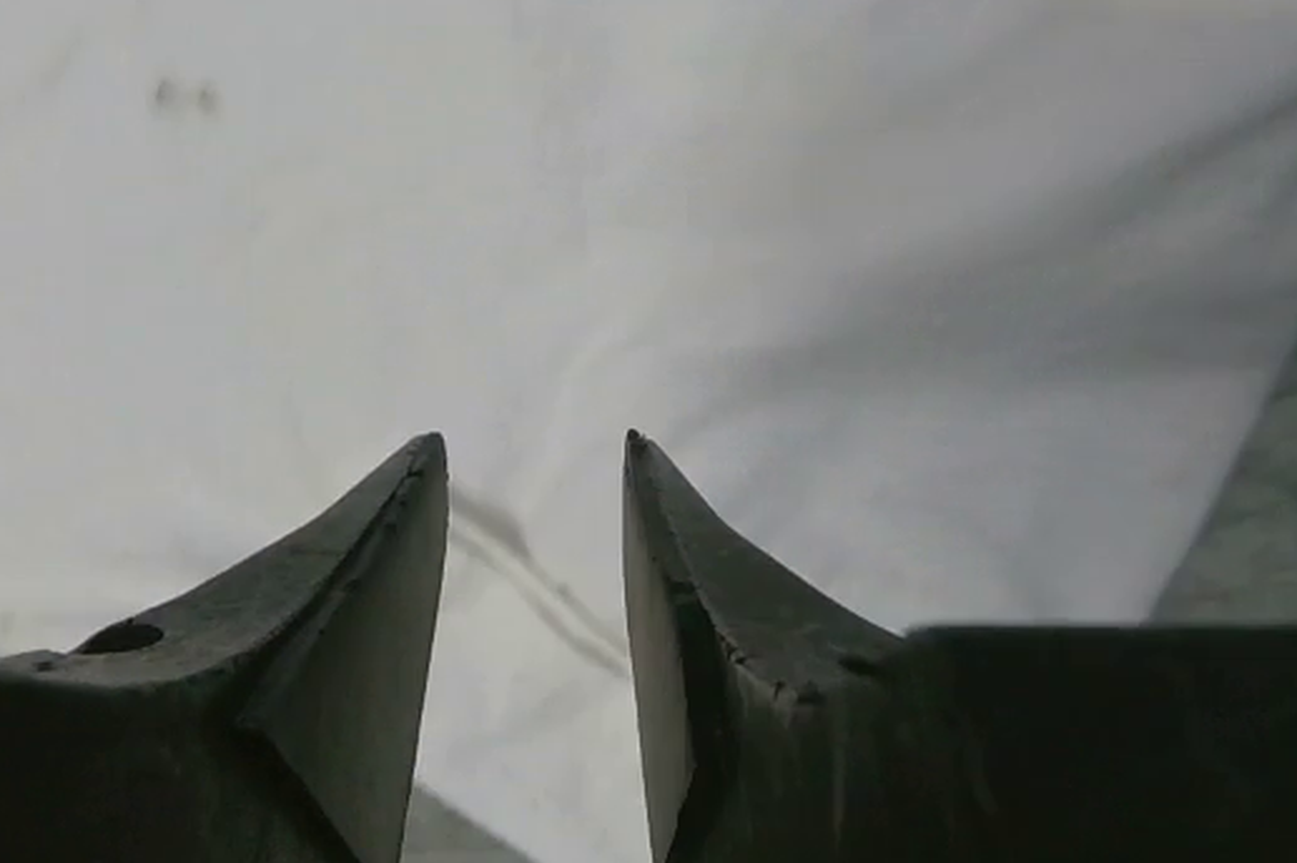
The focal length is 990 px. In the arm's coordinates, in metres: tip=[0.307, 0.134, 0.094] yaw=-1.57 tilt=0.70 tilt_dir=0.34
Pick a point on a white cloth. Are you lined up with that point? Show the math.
White cloth: at (844, 119)
Spot straight below the gripper: (645, 345)
Error right in the picture ≈ 0.042 m
Error up in the picture ≈ 0.052 m
Picture right, in the arm's axes = (cos(yaw), sin(yaw)) = (cos(-1.57), sin(-1.57)) = (0.001, -1.000)
Picture up, in the arm's axes = (-sin(yaw), cos(yaw)) = (1.000, 0.001)
Move = error right × picture right + error up × picture up = 0.042 × (0.001, -1.000) + 0.052 × (1.000, 0.001) = (0.052, -0.042) m
Goal = tip + move = (0.307, 0.134) + (0.052, -0.042) = (0.359, 0.092) m
Distance to move = √(0.052² + (-0.042)²) = 0.067 m
Lined up (within 0.02 m)? 0.067 ≥ 0.02, so no
